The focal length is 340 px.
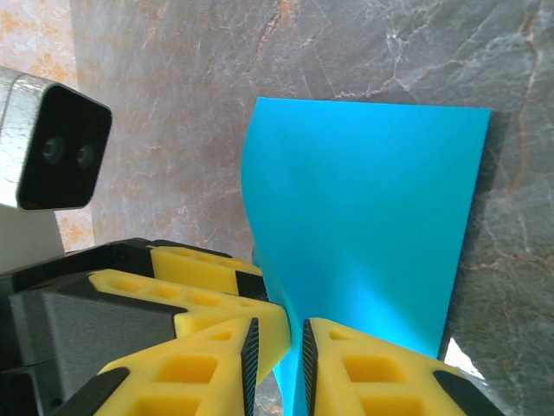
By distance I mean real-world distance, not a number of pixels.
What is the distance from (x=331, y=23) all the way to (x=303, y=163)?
4.7 cm

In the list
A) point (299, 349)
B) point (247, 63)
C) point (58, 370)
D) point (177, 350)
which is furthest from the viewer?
point (247, 63)

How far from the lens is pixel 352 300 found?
0.360ft

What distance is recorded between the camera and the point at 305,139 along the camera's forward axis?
0.123 metres

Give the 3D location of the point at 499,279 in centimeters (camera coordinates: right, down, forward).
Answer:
(5.2, 1.8, 7.9)

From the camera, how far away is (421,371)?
0.063 m

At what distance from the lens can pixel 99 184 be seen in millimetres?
480

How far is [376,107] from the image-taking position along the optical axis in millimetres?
99

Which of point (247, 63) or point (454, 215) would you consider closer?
point (454, 215)

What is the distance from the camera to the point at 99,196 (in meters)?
0.484

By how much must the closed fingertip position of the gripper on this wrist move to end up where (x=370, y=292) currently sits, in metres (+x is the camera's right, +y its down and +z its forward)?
(0.027, -0.008, 0.011)

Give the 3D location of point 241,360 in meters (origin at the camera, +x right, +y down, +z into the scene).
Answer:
(-0.008, 0.032, 0.070)

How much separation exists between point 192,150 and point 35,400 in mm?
147

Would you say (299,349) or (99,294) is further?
(299,349)

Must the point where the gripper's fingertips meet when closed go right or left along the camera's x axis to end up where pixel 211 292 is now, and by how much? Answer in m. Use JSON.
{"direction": "left", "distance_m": 0.023}

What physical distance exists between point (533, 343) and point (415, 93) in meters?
0.067

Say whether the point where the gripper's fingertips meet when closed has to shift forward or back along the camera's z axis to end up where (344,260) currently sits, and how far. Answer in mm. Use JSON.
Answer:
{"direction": "forward", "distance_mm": 17}

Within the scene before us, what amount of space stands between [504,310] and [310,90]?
90 millimetres

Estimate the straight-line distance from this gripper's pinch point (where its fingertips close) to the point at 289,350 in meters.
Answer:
0.033

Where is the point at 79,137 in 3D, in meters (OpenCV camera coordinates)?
(-0.077, -0.026, 0.128)

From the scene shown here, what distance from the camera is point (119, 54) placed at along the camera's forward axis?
12.67 inches

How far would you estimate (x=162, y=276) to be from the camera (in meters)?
0.148

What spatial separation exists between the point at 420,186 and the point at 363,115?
0.094ft

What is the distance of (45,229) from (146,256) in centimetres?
4.2

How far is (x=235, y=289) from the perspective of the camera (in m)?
0.145

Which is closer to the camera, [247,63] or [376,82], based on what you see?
[376,82]

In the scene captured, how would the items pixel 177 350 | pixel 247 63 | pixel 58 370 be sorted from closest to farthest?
pixel 177 350 < pixel 58 370 < pixel 247 63
